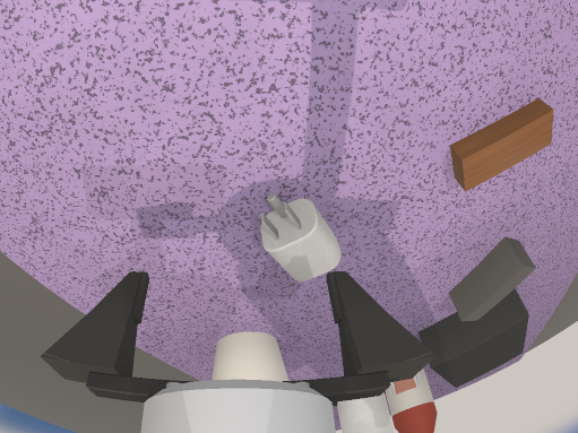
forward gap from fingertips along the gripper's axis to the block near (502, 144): 5.2 centimetres
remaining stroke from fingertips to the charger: 3.3 centimetres
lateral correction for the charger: right
